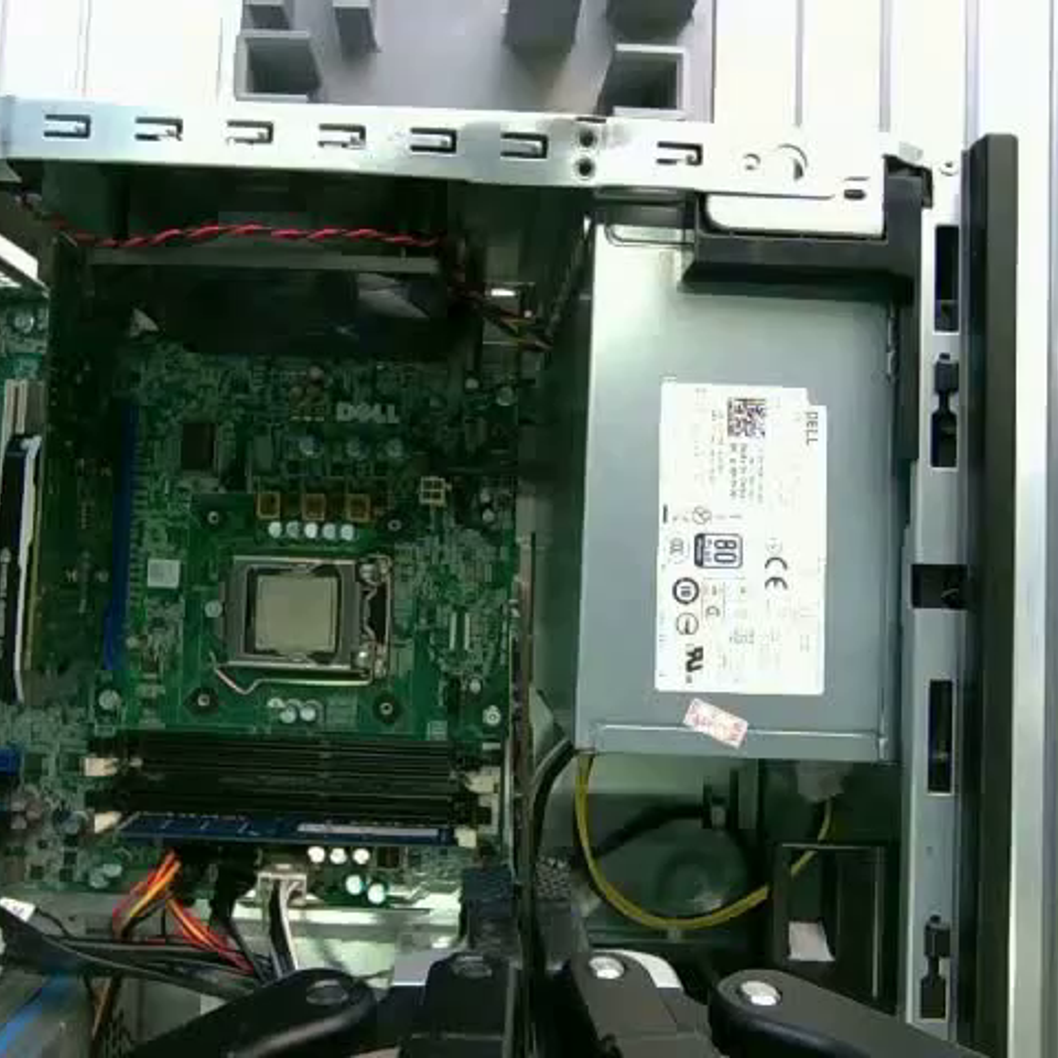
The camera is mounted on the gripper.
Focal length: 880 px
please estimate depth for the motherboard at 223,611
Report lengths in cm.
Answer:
35.6 centimetres
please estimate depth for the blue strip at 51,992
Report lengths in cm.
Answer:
30.6 centimetres
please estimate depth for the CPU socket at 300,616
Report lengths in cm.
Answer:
35.3 centimetres
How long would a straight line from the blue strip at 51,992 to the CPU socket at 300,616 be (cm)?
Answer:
16.0 centimetres
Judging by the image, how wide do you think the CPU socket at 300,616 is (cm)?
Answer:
4.6 centimetres
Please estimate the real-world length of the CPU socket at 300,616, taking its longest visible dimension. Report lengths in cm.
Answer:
6.7 centimetres
